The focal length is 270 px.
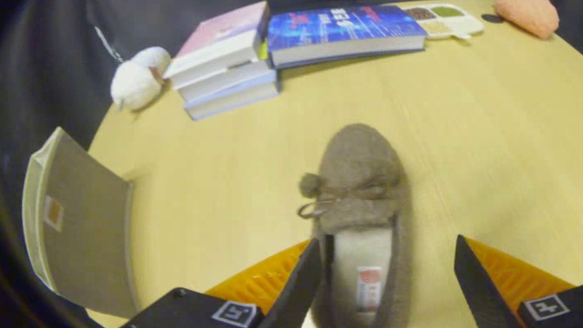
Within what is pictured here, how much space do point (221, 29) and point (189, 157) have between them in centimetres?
30.0

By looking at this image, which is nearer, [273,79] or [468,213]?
[468,213]

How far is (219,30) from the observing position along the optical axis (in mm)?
478

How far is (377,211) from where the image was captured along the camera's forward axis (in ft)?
0.750

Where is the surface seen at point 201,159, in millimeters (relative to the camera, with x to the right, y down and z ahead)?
(-144, -5, 408)

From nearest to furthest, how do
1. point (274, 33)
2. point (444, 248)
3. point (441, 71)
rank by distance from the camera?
point (444, 248)
point (441, 71)
point (274, 33)

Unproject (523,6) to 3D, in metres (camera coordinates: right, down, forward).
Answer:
(0.426, -0.375, 0.292)

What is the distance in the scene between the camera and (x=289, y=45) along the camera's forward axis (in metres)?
0.406

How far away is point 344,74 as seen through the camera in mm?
426

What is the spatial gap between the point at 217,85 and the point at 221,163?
15.1cm

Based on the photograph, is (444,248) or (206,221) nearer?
(444,248)

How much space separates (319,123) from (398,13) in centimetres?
32.1

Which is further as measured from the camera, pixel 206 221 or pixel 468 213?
pixel 206 221

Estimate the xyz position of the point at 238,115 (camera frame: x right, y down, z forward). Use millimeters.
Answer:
(-94, -89, 447)

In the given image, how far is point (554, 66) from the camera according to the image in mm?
290

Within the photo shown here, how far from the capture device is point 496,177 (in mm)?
242

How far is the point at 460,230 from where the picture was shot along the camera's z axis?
0.746 feet

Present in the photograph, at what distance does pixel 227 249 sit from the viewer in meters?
0.302

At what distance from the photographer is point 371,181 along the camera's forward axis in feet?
0.811

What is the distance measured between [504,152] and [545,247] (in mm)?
149

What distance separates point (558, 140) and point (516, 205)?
149 millimetres

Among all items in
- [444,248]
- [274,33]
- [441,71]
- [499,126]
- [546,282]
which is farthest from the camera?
[274,33]

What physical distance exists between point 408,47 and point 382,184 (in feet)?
1.058
